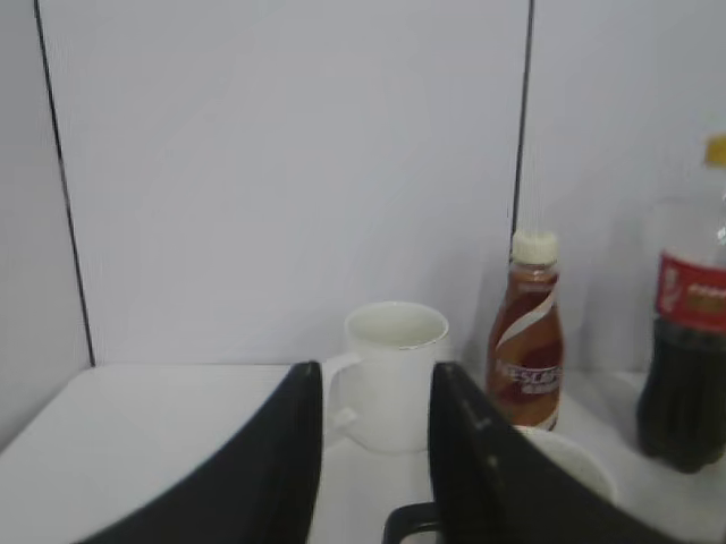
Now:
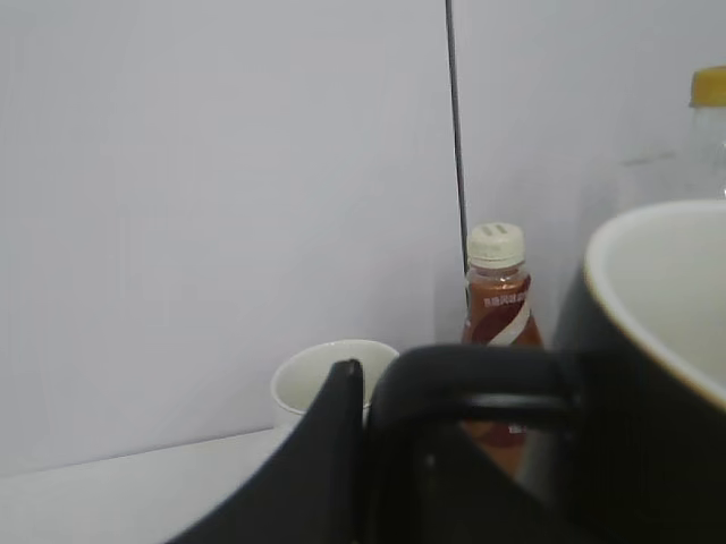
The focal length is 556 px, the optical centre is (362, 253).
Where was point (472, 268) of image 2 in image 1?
[514, 259]
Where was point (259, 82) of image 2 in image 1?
[373, 93]
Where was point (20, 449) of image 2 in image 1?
[143, 343]
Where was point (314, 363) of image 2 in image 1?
[381, 315]
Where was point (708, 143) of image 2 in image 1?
[712, 192]
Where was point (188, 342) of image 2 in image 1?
[282, 285]
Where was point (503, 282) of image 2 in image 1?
[535, 275]
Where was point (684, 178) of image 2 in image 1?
[691, 217]
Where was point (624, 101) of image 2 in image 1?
[665, 149]
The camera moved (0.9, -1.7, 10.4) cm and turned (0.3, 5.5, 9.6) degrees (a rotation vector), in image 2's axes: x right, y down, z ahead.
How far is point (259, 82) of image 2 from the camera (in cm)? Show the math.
Match in image 1: (373, 93)
Lens distortion: small
With the camera's turn undone = (373, 93) rotated by (-0.3, -5.5, -9.6) degrees = (293, 100)
Disparity in x = 293 - 259 = 34 px
Pixels from centre = 293 - 362 = -69 px
Depth = (focal length · move right - pixels from centre · move ahead) / disparity = (556 · 0.9 - (-69) · 10.4) / 34 = (500.4 - (-717.6)) / 34 = 1218 / 34 = 35.8 cm
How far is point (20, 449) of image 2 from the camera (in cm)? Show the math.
Match in image 1: (143, 343)
Lens distortion: small
With the camera's turn undone = (143, 343) rotated by (-0.3, -5.5, -9.6) degrees = (98, 391)
Disparity in x = 98 - 20 = 78 px
Pixels from centre = 98 - 362 = -264 px
Depth = (focal length · move right - pixels from centre · move ahead) / disparity = (556 · 0.9 - (-264) · 10.4) / 78 = (500.4 - (-2745.6)) / 78 = 3246 / 78 = 41.6 cm
